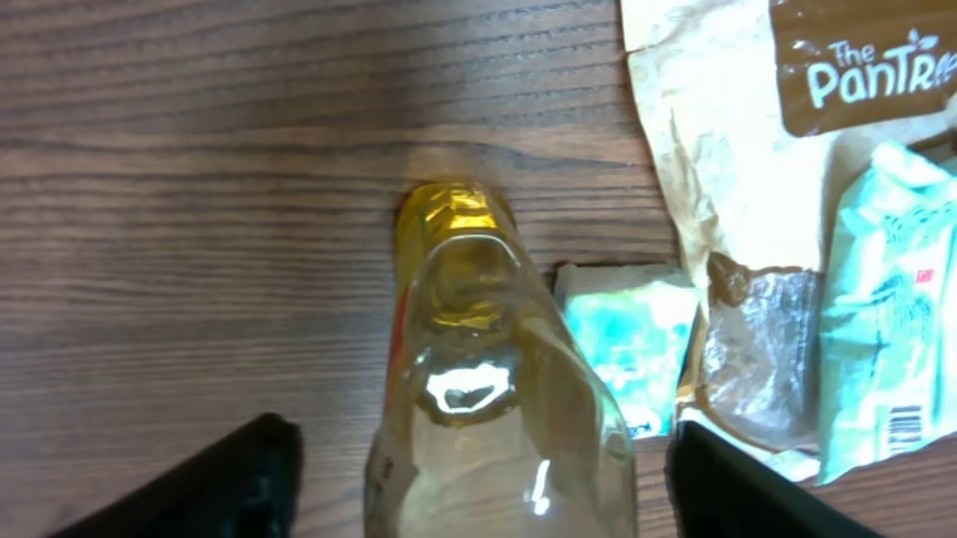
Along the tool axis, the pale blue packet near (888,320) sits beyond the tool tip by 66 mm.
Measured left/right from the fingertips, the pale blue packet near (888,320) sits 137 mm right.
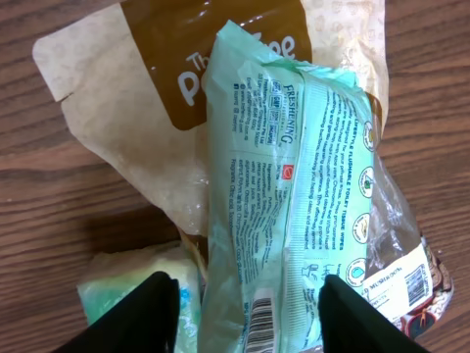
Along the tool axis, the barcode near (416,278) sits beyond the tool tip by 54 mm.
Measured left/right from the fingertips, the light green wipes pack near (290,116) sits 16 mm right.
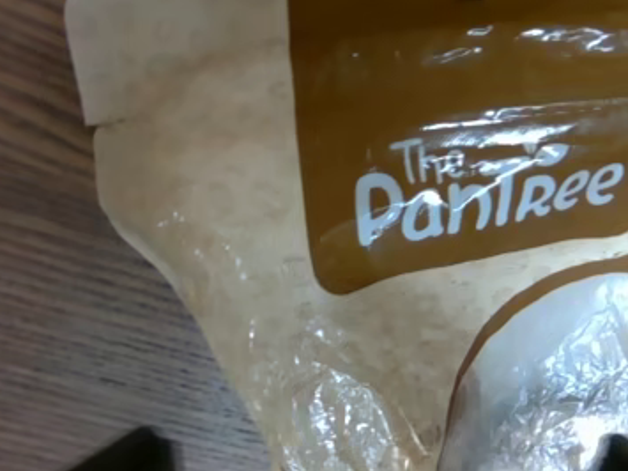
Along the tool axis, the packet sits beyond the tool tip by 34 mm.
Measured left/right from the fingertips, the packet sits 32 mm right.
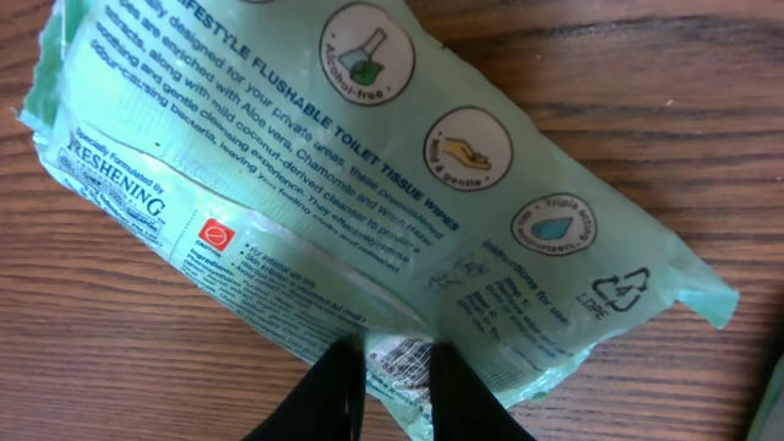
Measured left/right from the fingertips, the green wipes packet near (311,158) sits 13 mm left.
